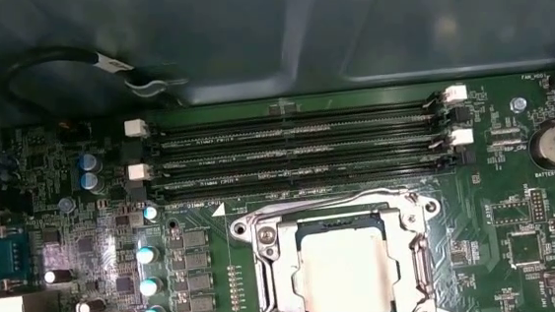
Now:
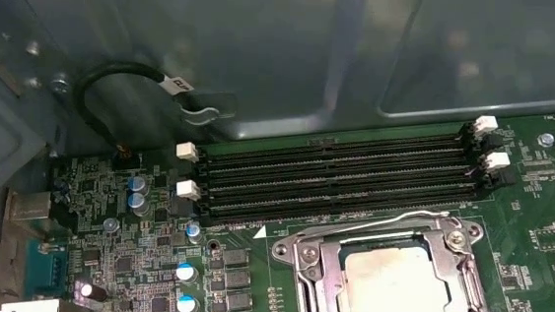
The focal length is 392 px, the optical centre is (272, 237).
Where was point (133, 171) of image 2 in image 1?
[83, 144]
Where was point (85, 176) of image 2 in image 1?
[32, 150]
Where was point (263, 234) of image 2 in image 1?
[222, 212]
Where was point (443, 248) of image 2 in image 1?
[397, 227]
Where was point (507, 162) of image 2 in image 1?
[470, 140]
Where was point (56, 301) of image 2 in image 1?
[20, 298]
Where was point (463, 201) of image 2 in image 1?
[424, 175]
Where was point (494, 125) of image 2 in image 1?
[463, 96]
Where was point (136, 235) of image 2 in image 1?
[94, 214]
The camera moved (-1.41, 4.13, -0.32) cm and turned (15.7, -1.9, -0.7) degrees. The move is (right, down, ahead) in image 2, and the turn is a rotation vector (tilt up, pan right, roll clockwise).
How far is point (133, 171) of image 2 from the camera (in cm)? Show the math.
Match in image 1: (83, 144)
Lens distortion: small
With the camera's turn undone = (83, 144) rotated by (-15.7, 1.9, 0.7) degrees = (104, 252)
Parallax in y = 252 − 171 = 81 px
Pixels from centre = 252 − 237 = 15 px
Depth = (focal length × move down − pixels from centre × move ahead) / parallax = (392 × 4.13 − 15 × (-0.32)) / 81 = (1618.96 − (-4.8)) / 81 = 1623.76 / 81 = 20.0 cm
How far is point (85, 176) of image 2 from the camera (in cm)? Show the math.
Match in image 1: (32, 150)
Lens distortion: small
With the camera's turn undone = (32, 150) rotated by (-15.7, 1.9, 0.7) degrees = (55, 257)
Parallax in y = 257 − 176 = 81 px
Pixels from centre = 257 − 237 = 20 px
Depth = (focal length × move down − pixels from centre × move ahead) / parallax = (392 × 4.13 − 20 × (-0.32)) / 81 = (1618.96 − (-6.4)) / 81 = 1625.36 / 81 = 20.1 cm
